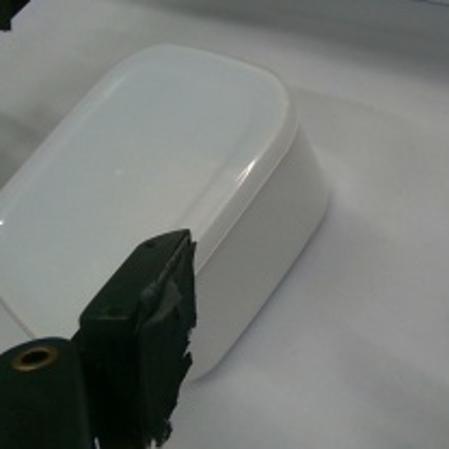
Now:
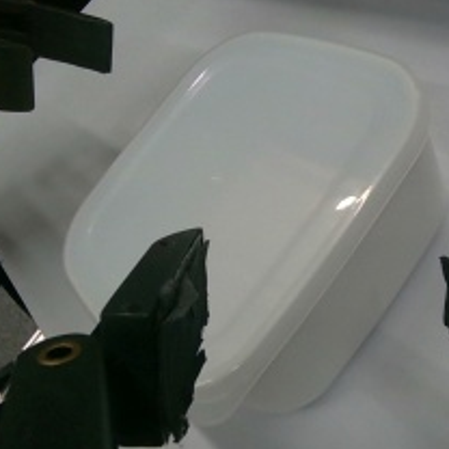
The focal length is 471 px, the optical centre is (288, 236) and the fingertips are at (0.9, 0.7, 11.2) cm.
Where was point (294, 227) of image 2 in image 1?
[179, 211]
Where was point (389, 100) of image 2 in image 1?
[265, 101]
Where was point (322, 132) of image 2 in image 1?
[210, 130]
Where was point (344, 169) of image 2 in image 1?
[225, 161]
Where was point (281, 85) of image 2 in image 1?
[180, 90]
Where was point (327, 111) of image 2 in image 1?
[214, 111]
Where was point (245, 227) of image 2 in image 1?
[140, 213]
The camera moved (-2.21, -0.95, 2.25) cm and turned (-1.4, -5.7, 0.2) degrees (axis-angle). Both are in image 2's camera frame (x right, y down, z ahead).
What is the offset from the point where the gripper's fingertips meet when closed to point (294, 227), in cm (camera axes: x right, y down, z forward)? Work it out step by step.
Match in image 1: (179, 211)
Lens distortion: small
Without the rotation = (179, 211) rotated by (1.4, 5.7, -0.2) degrees = (227, 200)
Shift in x = 227 − 294 = -67 px
Pixels from centre = 227 − 288 = -61 px
Depth = (focal length × move right − pixels from centre × move ahead) / shift = (471 × (-2.21) − (-61) × 2.25) / (-67) = (-1040.91 − (-137.25)) / (-67) = -903.66 / (-67) = 13.5 cm
Right of the camera = (x − centre x) × depth / focal length = (294 − 288) × 13.5 / 471 = 0.2 cm
Down from the camera = (y − centre y) × depth / focal length = (227 − 236) × 13.5 / 471 = -0.3 cm
From the fingertips = (right, down, depth) − fingertips = (0.2, -0.3, 13.5) − (0.9, 0.7, 11.2) = (-0.7, -1.0, 2.3) cm
Between the fingers? no
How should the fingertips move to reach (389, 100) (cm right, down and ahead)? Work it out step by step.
Match in image 1: (265, 101)
Lens distortion: small
Without the rotation = (265, 101) rotated by (1.4, 5.7, -0.2) degrees = (311, 88)
Shift in x = 311 − 389 = -78 px
Pixels from centre = 311 − 288 = 23 px
Depth = (focal length × move right − pixels from centre × move ahead) / shift = (471 × (-2.21) − 23 × 2.25) / (-78) = (-1040.91 − 51.75) / (-78) = -1092.66 / (-78) = 14.0 cm
Right of the camera = (x − centre x) × depth / focal length = (389 − 288) × 14.0 / 471 = 3.0 cm
Down from the camera = (y − centre y) × depth / focal length = (100 − 236) × 14.0 / 471 = -4.0 cm
From the fingertips = (right, down, depth) − fingertips = (3.0, -4.0, 14.0) − (0.9, 0.7, 11.2) = (2.1, -4.7, 2.8) cm
Between the fingers? no
